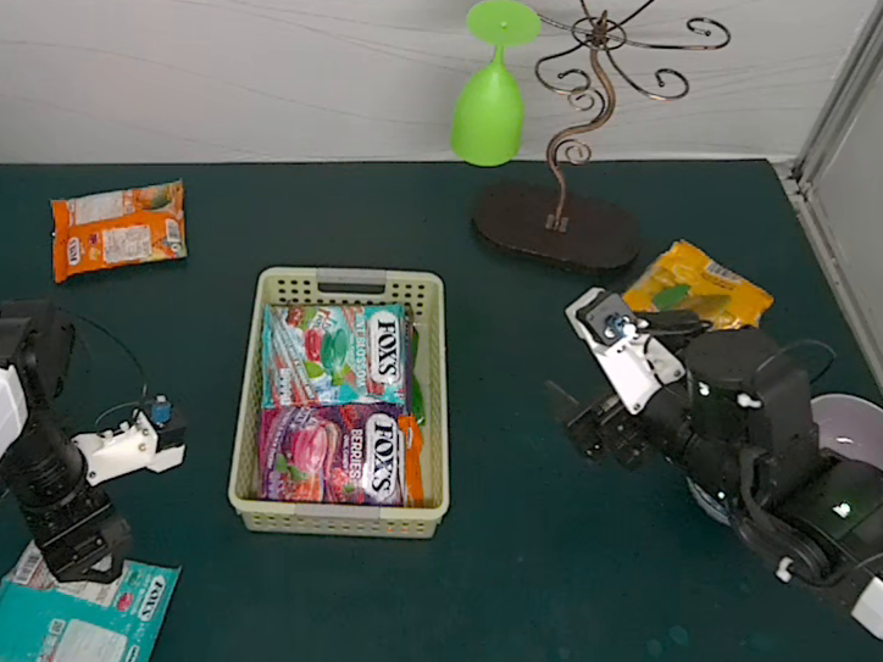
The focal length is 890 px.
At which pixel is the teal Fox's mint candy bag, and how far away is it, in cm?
(316, 355), 97.0 cm
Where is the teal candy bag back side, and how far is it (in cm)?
(92, 643), 81.8 cm
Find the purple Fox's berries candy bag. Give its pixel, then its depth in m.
(339, 454), 0.907 m
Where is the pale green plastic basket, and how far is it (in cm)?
(342, 400), 94.2 cm
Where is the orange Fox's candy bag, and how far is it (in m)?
(98, 229), 1.147 m
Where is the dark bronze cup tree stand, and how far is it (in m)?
(549, 228), 1.174 m
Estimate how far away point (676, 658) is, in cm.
84.2
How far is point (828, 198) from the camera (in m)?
1.273
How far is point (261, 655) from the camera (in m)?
0.825
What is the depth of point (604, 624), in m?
0.852
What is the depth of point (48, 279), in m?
1.121
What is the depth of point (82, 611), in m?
0.835
